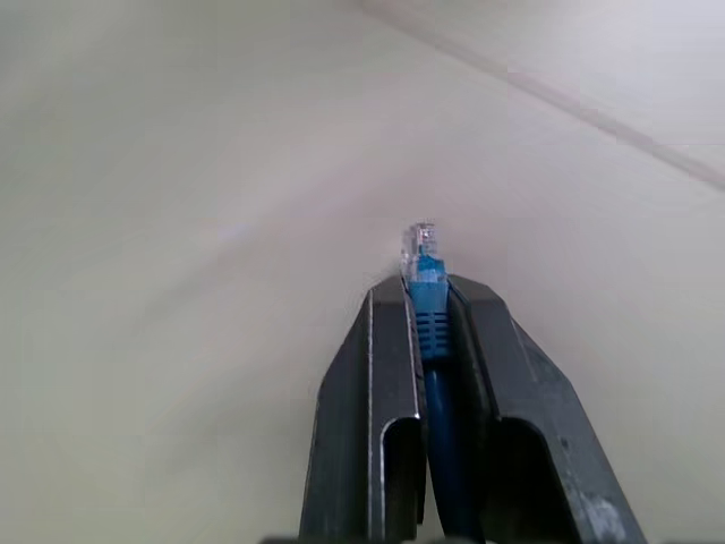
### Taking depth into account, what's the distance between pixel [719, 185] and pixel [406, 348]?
0.097 m

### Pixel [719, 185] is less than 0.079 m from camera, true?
No

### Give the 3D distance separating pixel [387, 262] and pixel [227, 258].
0.041 m

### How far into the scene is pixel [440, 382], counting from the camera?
0.074 m

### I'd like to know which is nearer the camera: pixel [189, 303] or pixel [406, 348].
Pixel [406, 348]

